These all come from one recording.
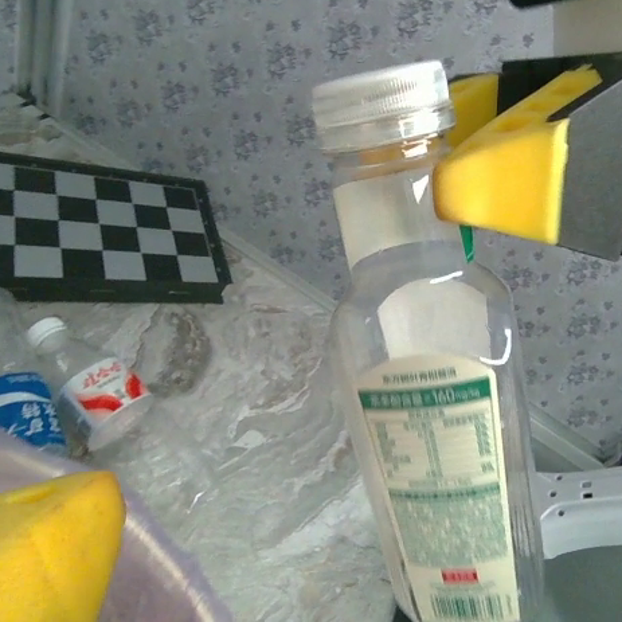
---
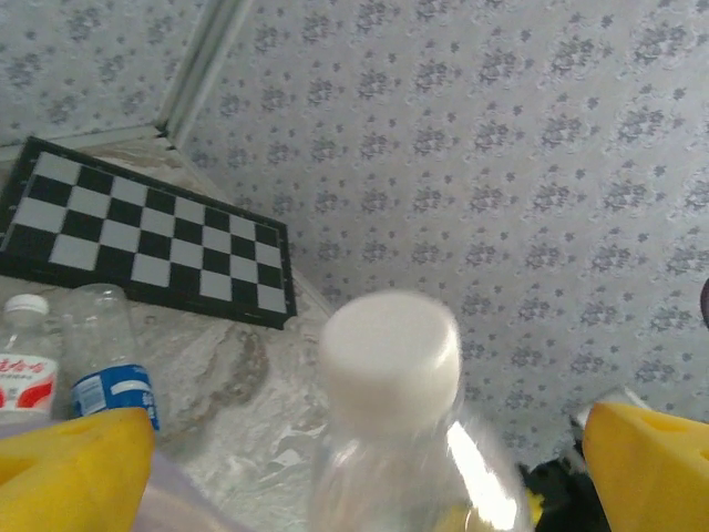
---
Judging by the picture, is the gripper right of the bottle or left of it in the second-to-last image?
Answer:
left
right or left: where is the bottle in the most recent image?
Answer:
left
